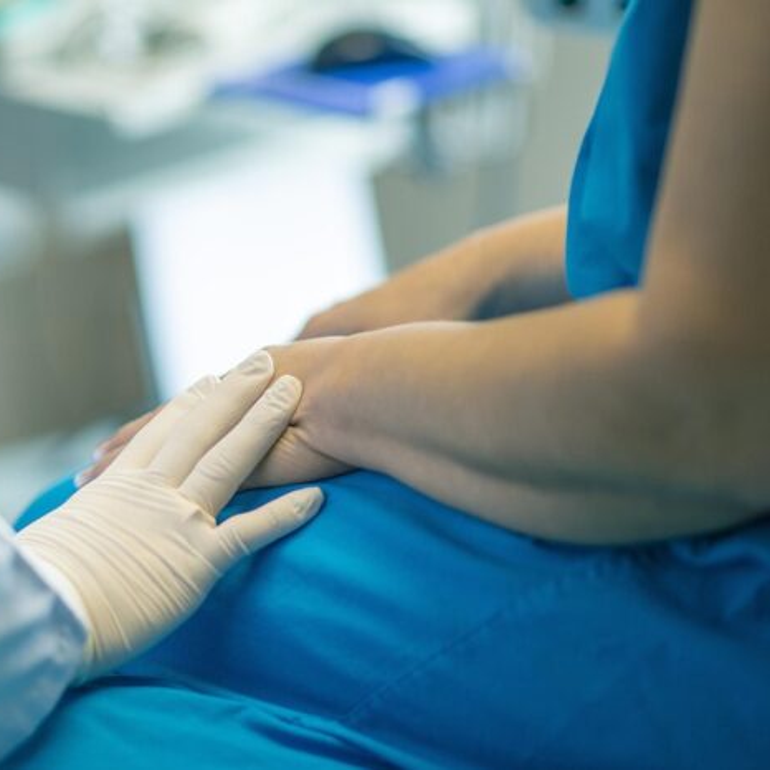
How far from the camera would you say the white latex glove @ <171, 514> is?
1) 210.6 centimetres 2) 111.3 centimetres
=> 2) 111.3 centimetres
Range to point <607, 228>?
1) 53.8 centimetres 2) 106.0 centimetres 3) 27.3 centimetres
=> 2) 106.0 centimetres
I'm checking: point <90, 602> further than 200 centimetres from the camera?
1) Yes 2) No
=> 2) No
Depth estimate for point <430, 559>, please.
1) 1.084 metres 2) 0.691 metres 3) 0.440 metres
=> 1) 1.084 metres
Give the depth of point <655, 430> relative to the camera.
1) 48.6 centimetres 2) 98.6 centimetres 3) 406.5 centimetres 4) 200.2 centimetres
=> 2) 98.6 centimetres
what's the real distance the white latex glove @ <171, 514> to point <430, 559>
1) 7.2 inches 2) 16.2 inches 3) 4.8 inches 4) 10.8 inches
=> 3) 4.8 inches
